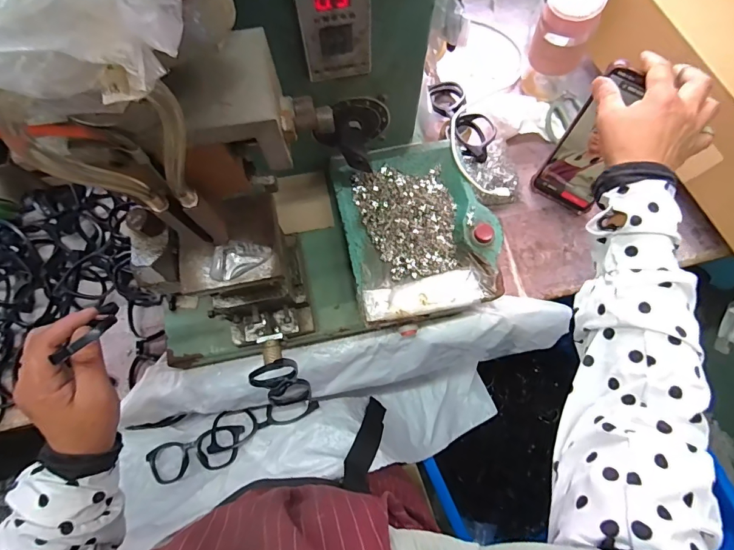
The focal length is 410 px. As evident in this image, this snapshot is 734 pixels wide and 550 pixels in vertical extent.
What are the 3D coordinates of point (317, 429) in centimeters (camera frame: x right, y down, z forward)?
(-6.2, 19.5, 51.9)

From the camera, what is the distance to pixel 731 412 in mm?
1216

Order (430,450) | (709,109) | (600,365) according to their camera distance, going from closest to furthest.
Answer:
1. (600,365)
2. (709,109)
3. (430,450)

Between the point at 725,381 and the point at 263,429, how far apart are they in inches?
55.38

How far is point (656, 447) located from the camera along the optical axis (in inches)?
10.43

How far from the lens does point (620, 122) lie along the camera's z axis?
35.6 centimetres

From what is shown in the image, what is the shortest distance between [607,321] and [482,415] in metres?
0.504

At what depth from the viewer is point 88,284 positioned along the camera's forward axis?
50.3 centimetres

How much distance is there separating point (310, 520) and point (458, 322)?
0.861 feet

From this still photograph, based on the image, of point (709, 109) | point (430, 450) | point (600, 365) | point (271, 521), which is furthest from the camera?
point (430, 450)

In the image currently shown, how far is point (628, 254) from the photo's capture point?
0.332 meters

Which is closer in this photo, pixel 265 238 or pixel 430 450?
pixel 265 238

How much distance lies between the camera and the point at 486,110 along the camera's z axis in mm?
534

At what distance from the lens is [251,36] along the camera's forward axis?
0.192 m

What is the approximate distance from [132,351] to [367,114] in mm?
368

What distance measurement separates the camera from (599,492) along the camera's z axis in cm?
25.2

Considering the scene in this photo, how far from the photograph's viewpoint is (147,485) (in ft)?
1.749

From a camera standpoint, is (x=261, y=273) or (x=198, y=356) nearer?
(x=261, y=273)

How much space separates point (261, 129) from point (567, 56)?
0.466m

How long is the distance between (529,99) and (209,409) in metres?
0.558

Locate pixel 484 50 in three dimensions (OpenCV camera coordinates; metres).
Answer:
(0.169, -0.324, 0.581)

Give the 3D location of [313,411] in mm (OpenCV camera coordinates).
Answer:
(-69, 176, 532)

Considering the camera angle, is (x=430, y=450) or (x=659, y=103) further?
(x=430, y=450)
